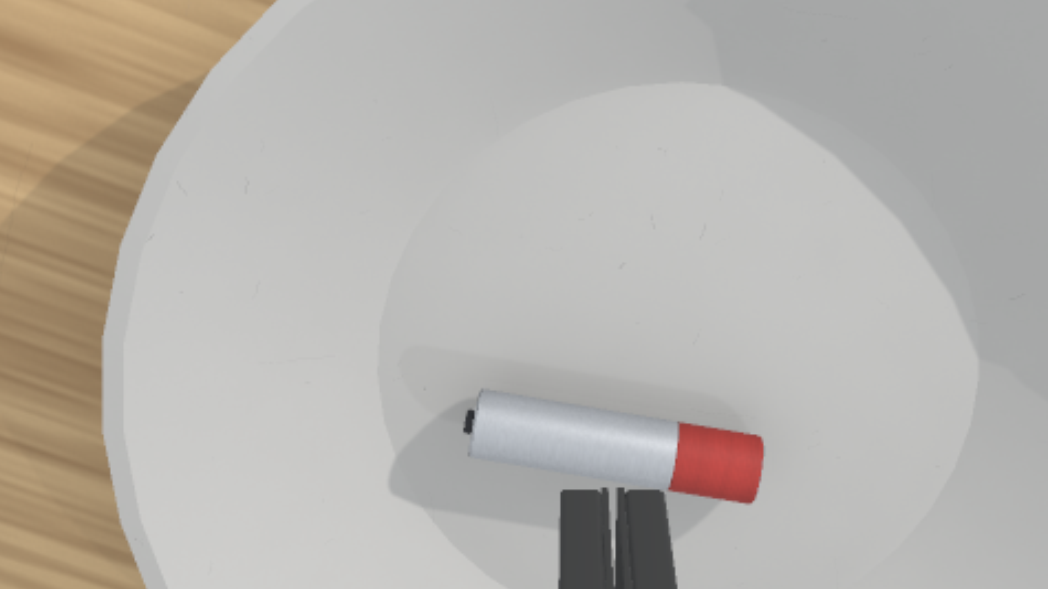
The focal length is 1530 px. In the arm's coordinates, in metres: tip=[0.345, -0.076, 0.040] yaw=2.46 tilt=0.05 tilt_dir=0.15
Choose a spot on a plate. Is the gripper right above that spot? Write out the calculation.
Plate: at (696, 243)
Spot straight below the gripper: (612, 301)
Error right in the picture ≈ 0.012 m
Error up in the picture ≈ 0.009 m
Picture right, in the arm's axes = (cos(yaw), sin(yaw)) = (cos(2.46), sin(2.46)) = (-0.777, 0.630)
Picture up, in the arm's axes = (-sin(yaw), cos(yaw)) = (-0.630, -0.777)
Move = error right * picture right + error up * picture up = 0.012 * (-0.777, 0.630) + 0.009 * (-0.630, -0.777) = (-0.015, 0.001) m
Goal = tip + move = (0.345, -0.076) + (-0.015, 0.001) = (0.330, -0.075) m
Distance to move = sqrt((-0.015)^2 + 0.001^2) = 0.015 m
Lined up (within 0.02 m)? 0.015 < 0.02, so yes
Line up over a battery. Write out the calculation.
Battery: at (614, 446)
Spot straight below the gripper: (612, 301)
Error right in the picture ≈ 0.001 m
Error up in the picture ≈ -0.020 m
Picture right, in the arm's axes = (cos(yaw), sin(yaw)) = (cos(2.46), sin(2.46)) = (-0.777, 0.630)
Picture up, in the arm's axes = (-sin(yaw), cos(yaw)) = (-0.630, -0.777)
Move = error right * picture right + error up * picture up = 0.001 * (-0.777, 0.630) + (-0.020) * (-0.630, -0.777) = (0.012, 0.016) m
Goal = tip + move = (0.345, -0.076) + (0.012, 0.016) = (0.357, -0.060) m
Distance to move = sqrt(0.012^2 + 0.016^2) = 0.02000 m
Lined up before moving (within 0.02 m)? 0.02000 >= 0.02, so no
